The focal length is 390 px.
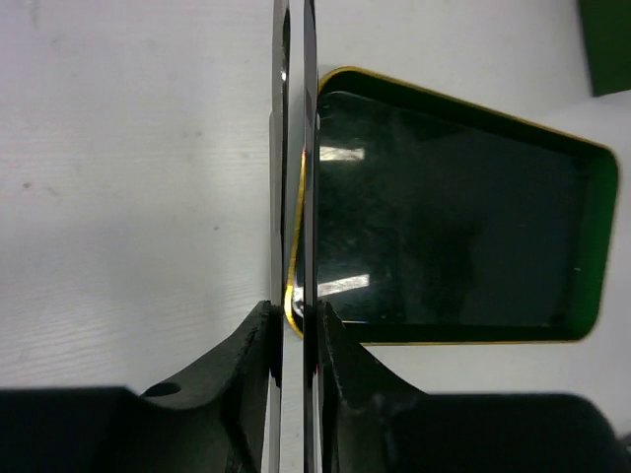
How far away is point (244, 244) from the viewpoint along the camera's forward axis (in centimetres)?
25.0

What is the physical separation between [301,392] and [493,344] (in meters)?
0.162

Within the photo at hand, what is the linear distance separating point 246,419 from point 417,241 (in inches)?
9.87

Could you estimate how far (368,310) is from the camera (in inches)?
11.36

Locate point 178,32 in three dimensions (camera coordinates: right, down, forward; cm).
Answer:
(-8.4, -12.2, 22.4)

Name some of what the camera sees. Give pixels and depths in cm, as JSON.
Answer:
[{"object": "tray", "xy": [443, 236], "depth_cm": 30.9}]

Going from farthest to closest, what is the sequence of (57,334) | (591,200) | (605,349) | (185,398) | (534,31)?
(605,349), (591,200), (534,31), (57,334), (185,398)

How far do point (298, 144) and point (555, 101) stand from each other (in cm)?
25.4

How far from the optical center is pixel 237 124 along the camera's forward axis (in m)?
0.242

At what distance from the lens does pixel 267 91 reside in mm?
247

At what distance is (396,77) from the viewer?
11.08 inches

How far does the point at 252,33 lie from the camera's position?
0.240 m

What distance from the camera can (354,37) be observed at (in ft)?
0.873

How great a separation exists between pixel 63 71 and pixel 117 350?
0.522ft

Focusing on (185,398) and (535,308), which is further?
(535,308)

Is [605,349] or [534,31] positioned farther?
[605,349]

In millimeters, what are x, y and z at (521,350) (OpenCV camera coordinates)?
(188, 105, 360)

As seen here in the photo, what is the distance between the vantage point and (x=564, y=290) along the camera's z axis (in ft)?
1.216
